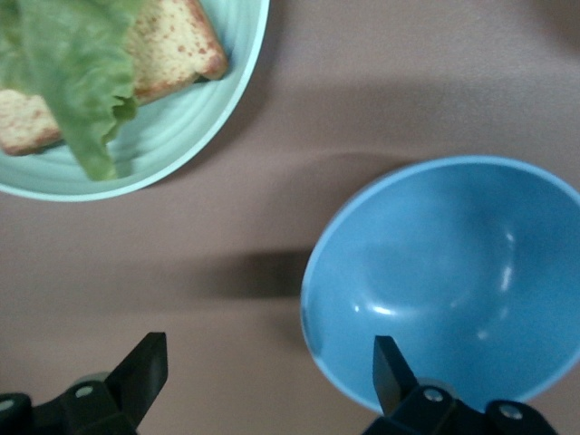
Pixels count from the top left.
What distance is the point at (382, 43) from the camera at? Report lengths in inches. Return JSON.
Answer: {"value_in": 6.8}
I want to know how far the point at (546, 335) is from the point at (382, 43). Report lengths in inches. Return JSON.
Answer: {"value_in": 6.5}
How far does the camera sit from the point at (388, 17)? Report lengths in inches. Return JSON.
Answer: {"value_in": 6.6}
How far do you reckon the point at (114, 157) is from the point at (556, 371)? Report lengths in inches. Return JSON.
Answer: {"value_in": 9.5}
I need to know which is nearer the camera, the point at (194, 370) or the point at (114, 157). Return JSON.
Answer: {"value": "point at (114, 157)"}
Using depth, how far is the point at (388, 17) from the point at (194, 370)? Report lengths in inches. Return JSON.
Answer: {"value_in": 9.4}
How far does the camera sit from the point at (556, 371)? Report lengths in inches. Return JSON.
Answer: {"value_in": 6.5}
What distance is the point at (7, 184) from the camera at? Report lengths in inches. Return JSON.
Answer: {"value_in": 6.7}
